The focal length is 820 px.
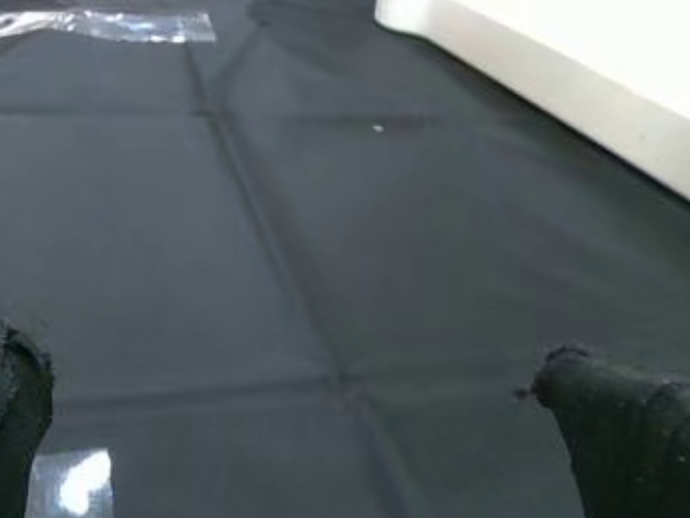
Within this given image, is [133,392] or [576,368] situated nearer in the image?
[576,368]

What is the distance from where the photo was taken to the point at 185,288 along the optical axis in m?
0.291

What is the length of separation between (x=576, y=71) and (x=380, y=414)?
0.305 m

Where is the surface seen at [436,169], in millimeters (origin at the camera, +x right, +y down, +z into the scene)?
(44, -43, 408)

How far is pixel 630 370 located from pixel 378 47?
1.595 ft

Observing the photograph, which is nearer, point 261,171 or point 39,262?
point 39,262

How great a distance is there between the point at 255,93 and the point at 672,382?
0.390 meters

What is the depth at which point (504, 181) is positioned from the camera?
0.407 m

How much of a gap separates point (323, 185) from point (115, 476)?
7.62 inches

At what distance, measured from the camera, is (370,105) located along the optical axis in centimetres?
46.6

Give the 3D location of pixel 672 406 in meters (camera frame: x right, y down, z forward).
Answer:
(0.032, 0.015, 0.086)

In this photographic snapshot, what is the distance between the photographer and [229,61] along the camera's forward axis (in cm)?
49.5

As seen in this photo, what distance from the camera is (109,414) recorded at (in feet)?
0.761

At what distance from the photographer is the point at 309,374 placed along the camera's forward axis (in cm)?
26.2

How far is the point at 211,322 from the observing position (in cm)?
27.6

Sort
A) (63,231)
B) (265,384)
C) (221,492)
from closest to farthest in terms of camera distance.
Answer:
1. (221,492)
2. (265,384)
3. (63,231)

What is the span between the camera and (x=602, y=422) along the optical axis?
0.311 feet

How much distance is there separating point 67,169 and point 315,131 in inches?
5.22

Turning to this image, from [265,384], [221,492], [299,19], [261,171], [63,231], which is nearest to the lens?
[221,492]

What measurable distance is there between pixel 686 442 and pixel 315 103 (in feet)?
1.288

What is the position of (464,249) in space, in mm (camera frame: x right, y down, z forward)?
(48, -3, 345)

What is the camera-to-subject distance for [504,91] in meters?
0.519

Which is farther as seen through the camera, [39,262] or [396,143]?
[396,143]
